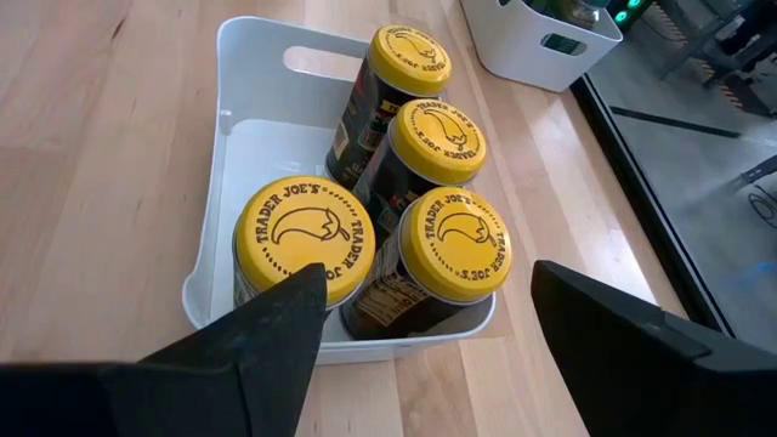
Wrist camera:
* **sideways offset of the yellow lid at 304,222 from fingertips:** left 4.0 centimeters
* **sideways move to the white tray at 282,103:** left 8.9 centimeters
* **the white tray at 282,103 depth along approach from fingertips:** 20.2 centimeters
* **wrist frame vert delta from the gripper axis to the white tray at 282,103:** up 3.3 centimeters
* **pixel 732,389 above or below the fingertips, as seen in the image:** below
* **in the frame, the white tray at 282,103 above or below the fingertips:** above
